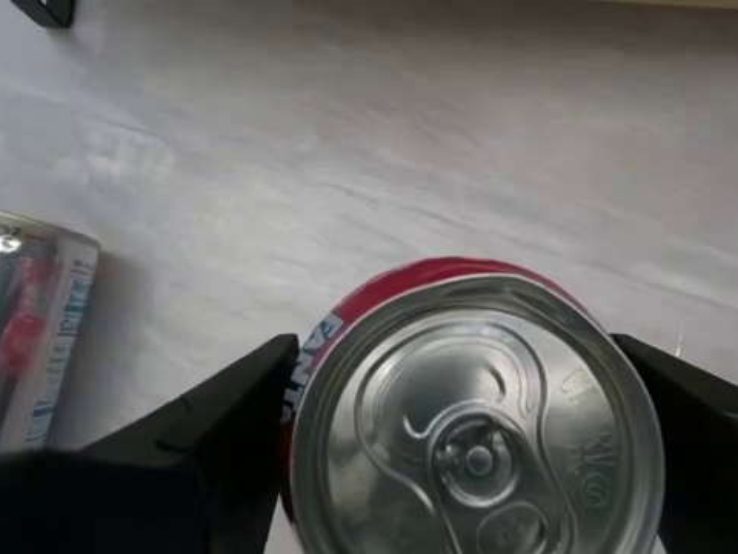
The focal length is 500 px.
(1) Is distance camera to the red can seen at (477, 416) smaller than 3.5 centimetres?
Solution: no
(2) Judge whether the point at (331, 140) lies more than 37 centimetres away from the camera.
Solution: no
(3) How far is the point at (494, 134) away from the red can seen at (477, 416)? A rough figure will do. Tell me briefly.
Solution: approx 16 centimetres
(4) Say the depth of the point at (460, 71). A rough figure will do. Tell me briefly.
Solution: Roughly 21 centimetres from the viewpoint.
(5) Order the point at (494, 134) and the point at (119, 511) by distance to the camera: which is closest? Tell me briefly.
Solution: Looks like the point at (119, 511).
